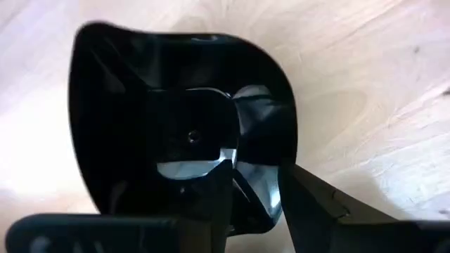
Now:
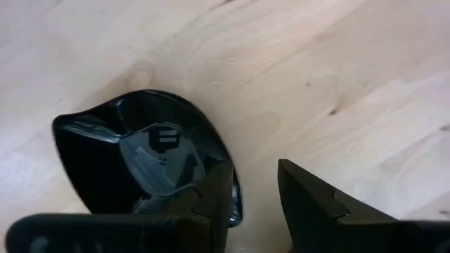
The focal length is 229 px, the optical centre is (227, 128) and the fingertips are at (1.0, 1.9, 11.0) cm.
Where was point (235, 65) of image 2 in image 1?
[313, 22]
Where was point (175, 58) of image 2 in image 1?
[233, 13]
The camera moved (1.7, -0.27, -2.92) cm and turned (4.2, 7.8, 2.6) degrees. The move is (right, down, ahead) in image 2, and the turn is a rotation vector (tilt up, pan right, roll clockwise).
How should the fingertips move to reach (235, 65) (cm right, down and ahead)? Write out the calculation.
In image 1: (313, 22)
Lens distortion: small
Corrected for the turn = (313, 22) rotated by (-4.2, -7.8, -2.6) degrees = (273, 43)
Parallax in x = 273 - 235 = 38 px
Pixels from centre = 273 - 227 = 46 px
Depth = (focal length × move right - pixels from centre × move ahead) / parallax = (229 × 1.7 - 46 × (-2.92)) / 38 = (389.3 - (-134.32)) / 38 = 523.62 / 38 = 13.8 cm
Right of the camera = (x - centre x) × depth / focal length = (235 - 227) × 13.8 / 229 = 0.5 cm
Down from the camera = (y - centre y) × depth / focal length = (65 - 128) × 13.8 / 229 = -3.8 cm
From the fingertips = (right, down, depth) - fingertips = (0.5, -3.8, 13.8) - (1.0, 1.9, 11.0) = (-0.5, -5.7, 2.8) cm
If I closed now, would that point be between the fingertips? no
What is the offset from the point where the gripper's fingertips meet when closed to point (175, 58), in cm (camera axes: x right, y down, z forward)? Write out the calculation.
In image 1: (233, 13)
Lens distortion: small
Corrected for the turn = (233, 13) rotated by (-4.2, -7.8, -2.6) degrees = (197, 33)
Parallax in y = 33 - 58 = -25 px
Pixels from centre = 33 - 128 = -95 px
Depth = (focal length × move down - pixels from centre × move ahead) / parallax = (229 × (-0.27) - (-95) × (-2.92)) / (-25) = (-61.83 - 277.4) / (-25) = -339.23 / (-25) = 13.6 cm
Right of the camera = (x - centre x) × depth / focal length = (175 - 227) × 13.6 / 229 = -3.1 cm
Down from the camera = (y - centre y) × depth / focal length = (58 - 128) × 13.6 / 229 = -4.2 cm
From the fingertips = (right, down, depth) - fingertips = (-3.1, -4.2, 13.6) - (1.0, 1.9, 11.0) = (-4.1, -6.1, 2.6) cm
If I closed now, would that point be between the fingertips? no
